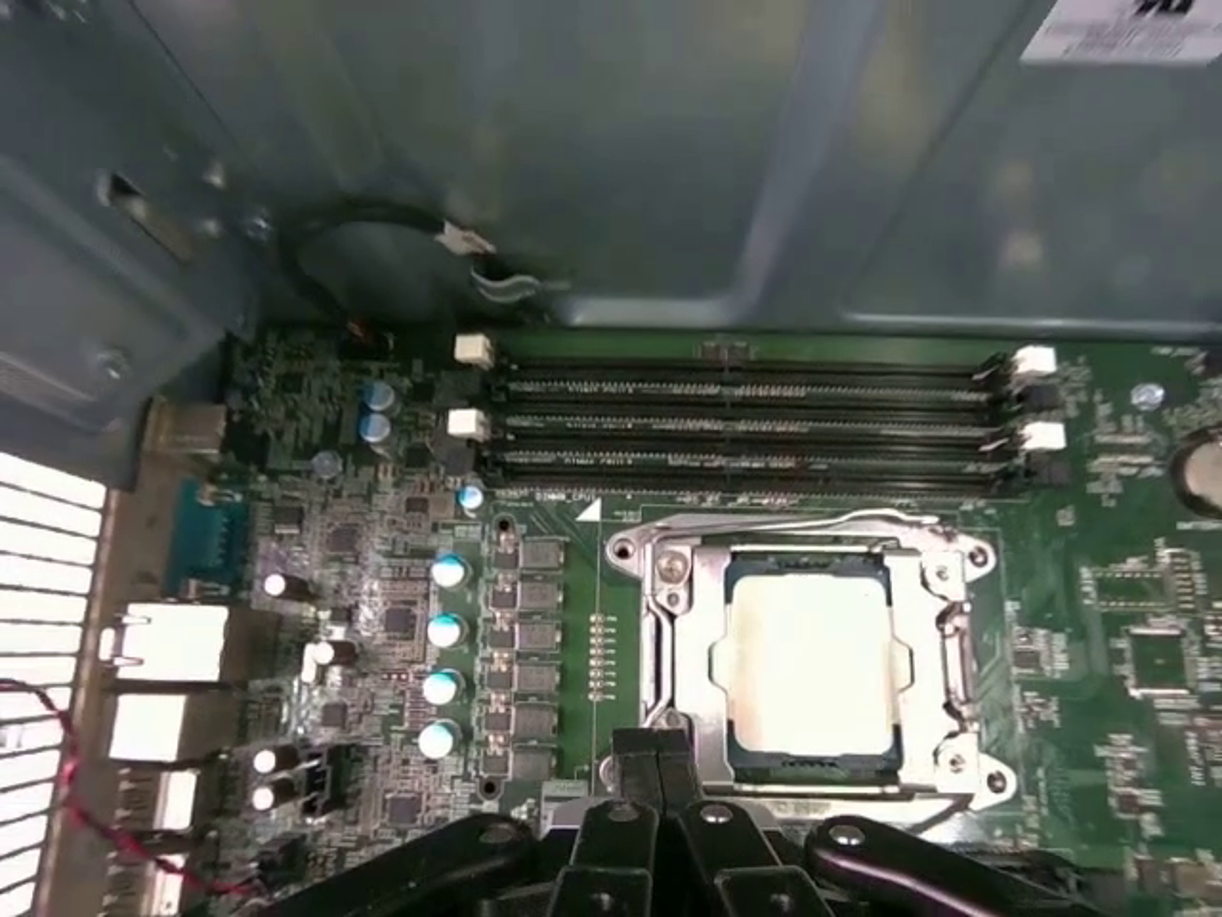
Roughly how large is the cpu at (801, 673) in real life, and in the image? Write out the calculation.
Actual span: about 4.4 cm
Edge pixels: (801, 572), (801, 755)
Span in the image = 755 - 572 = 183 px
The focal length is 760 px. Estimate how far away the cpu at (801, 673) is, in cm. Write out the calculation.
Distance from the camera = focal length * actual span / span in the image = 760 * 4.4 / 183 = 18.3 cm
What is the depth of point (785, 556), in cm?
20.0
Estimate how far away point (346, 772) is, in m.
0.188
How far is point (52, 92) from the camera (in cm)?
11.3
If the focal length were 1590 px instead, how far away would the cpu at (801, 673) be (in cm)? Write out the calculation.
Distance from the camera = focal length * actual span / span in the image = 1590 * 4.4 / 183 = 38.2 cm
